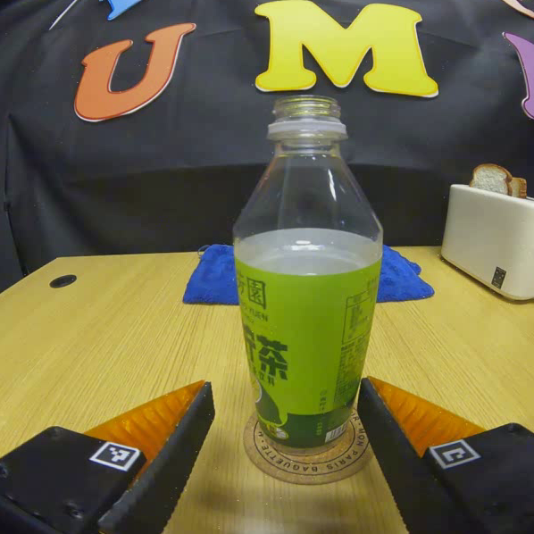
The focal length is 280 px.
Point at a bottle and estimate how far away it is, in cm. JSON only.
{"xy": [305, 231], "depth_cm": 9.0}
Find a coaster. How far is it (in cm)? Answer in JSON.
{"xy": [321, 465], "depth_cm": 12.8}
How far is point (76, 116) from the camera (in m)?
0.404
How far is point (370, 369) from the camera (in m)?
0.215
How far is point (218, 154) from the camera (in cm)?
44.3
